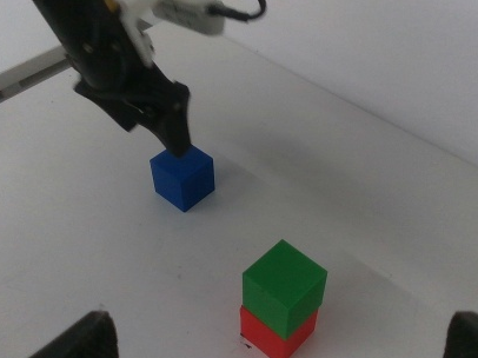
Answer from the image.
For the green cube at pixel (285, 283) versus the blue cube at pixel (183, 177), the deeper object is the blue cube.
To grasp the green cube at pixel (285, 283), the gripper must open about 7 cm.
